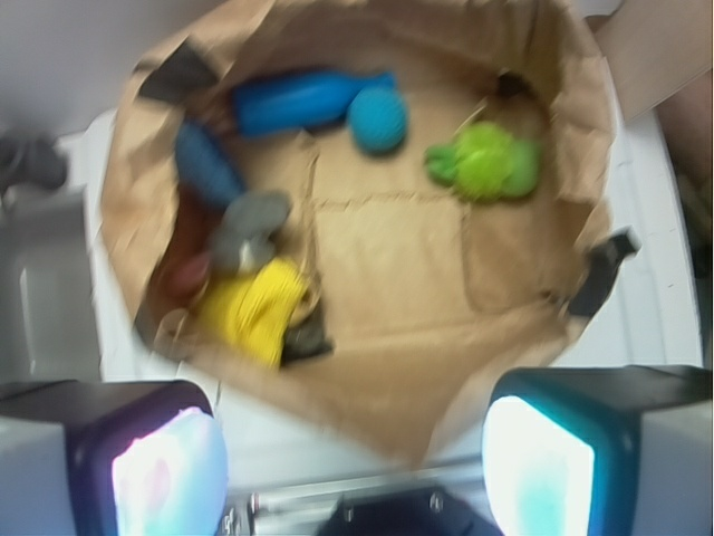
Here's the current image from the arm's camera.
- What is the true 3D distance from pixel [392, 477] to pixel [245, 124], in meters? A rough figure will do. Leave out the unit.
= 0.26
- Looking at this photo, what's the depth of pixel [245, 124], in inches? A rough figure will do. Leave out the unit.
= 9
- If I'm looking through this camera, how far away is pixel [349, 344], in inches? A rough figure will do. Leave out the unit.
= 10
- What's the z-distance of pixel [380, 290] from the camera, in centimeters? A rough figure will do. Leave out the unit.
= 25
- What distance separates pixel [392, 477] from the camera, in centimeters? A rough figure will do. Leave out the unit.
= 25
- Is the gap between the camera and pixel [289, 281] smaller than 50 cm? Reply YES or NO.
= YES
